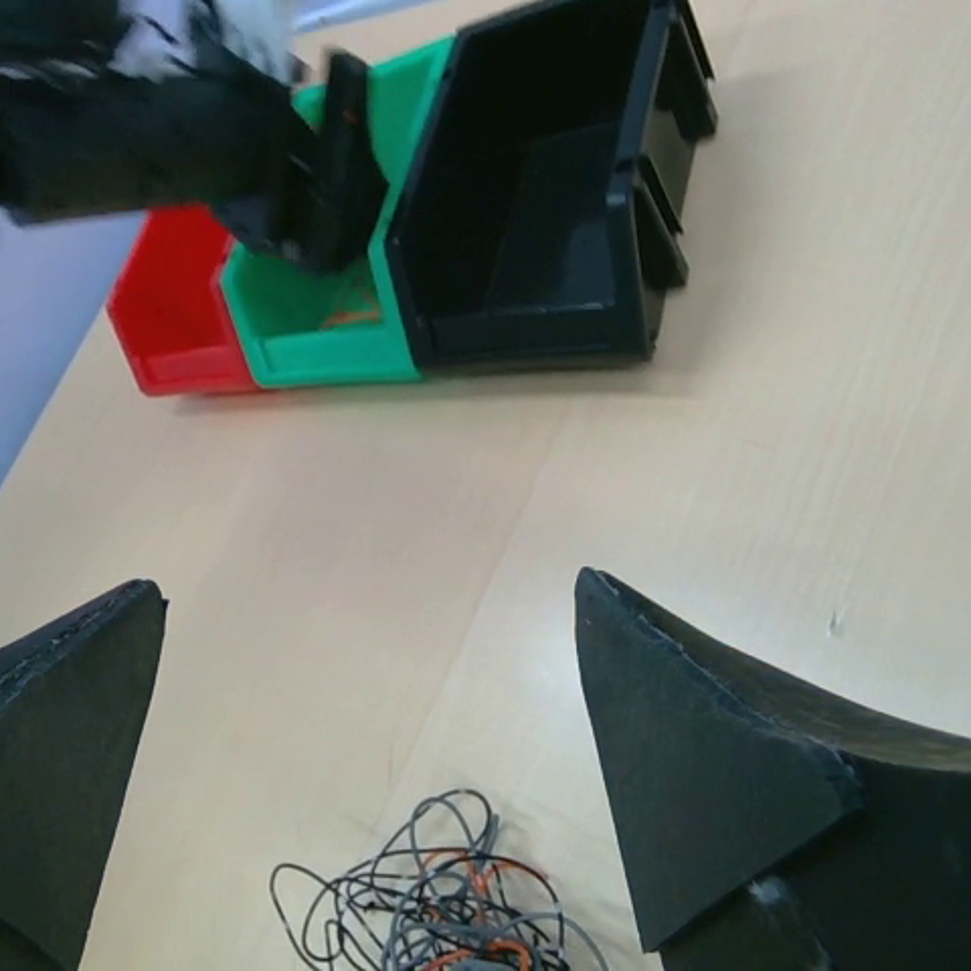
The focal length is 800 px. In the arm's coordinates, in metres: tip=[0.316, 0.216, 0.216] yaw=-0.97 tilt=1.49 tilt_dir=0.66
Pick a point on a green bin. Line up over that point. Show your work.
Green bin: pixel (290, 328)
Where the gripper would land: (683, 795)
Error right in the picture ≈ -0.159 m
Error up in the picture ≈ 0.276 m
Picture right, in the arm's axes = (cos(yaw), sin(yaw)) = (cos(-0.97), sin(-0.97)) = (0.565, -0.825)
Picture up, in the arm's axes = (-sin(yaw), cos(yaw)) = (0.825, 0.565)
Move = error right · picture right + error up · picture up = -0.159 · (0.565, -0.825) + 0.276 · (0.825, 0.565) = (0.138, 0.287) m
Goal = tip + move = (0.316, 0.216) + (0.138, 0.287) = (0.454, 0.503) m
Length of the move = √(0.138² + 0.287²) = 0.318 m
Lined up to begin with (within 0.02 m)? 0.318 ≥ 0.02, so no
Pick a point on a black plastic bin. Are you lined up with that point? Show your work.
Black plastic bin: pixel (533, 243)
Where the gripper would land: (683, 795)
Error right in the picture ≈ -0.013 m
Error up in the picture ≈ 0.276 m
Picture right, in the arm's axes = (cos(yaw), sin(yaw)) = (cos(-0.97), sin(-0.97)) = (0.565, -0.825)
Picture up, in the arm's axes = (-sin(yaw), cos(yaw)) = (0.825, 0.565)
Move = error right · picture right + error up · picture up = -0.013 · (0.565, -0.825) + 0.276 · (0.825, 0.565) = (0.220, 0.167) m
Goal = tip + move = (0.316, 0.216) + (0.220, 0.167) = (0.536, 0.383) m
Length of the move = √(0.220² + 0.167²) = 0.276 m
Lined up (within 0.02 m)? 0.276 ≥ 0.02, so no
